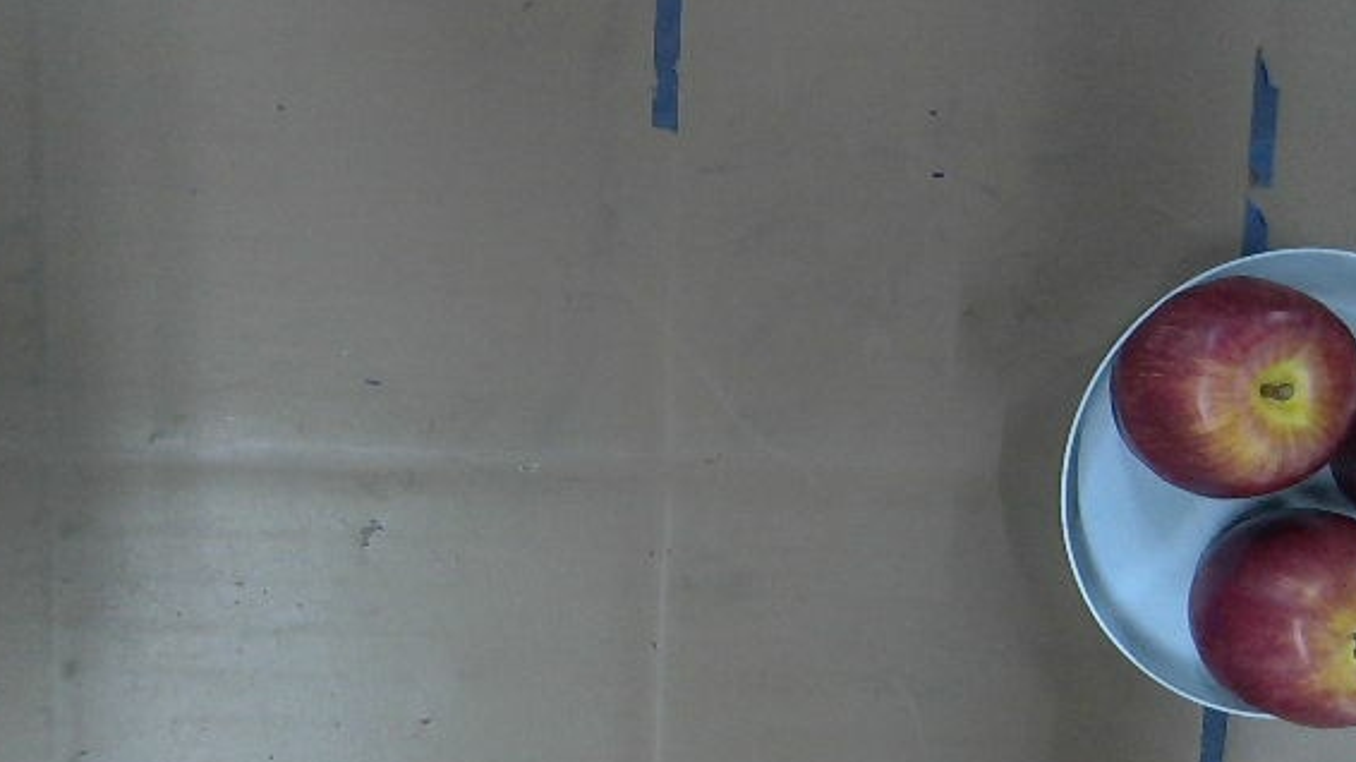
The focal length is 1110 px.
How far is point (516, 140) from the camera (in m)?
0.438
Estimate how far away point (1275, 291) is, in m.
0.389
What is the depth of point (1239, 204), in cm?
44.0
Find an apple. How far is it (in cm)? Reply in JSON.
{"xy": [1237, 379], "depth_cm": 37.8}
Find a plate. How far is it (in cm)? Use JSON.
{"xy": [1136, 530], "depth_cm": 44.7}
